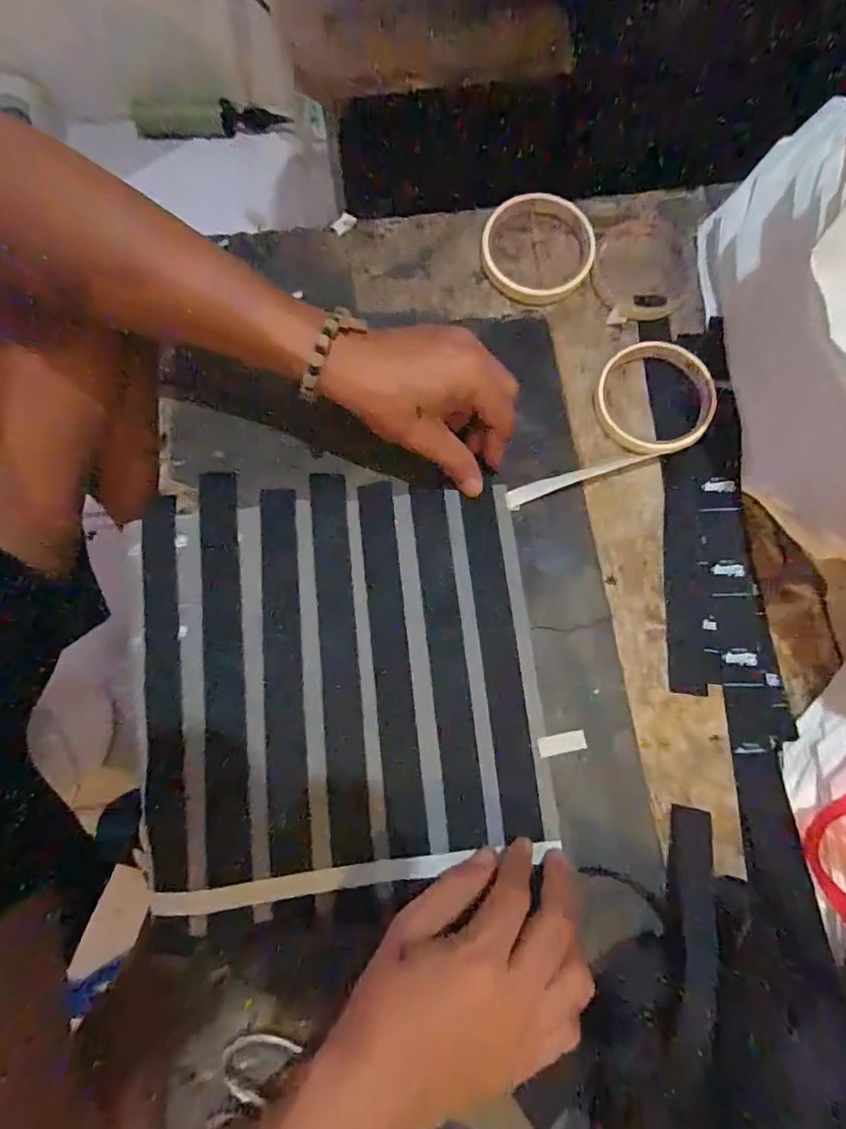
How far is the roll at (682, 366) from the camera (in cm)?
40.0
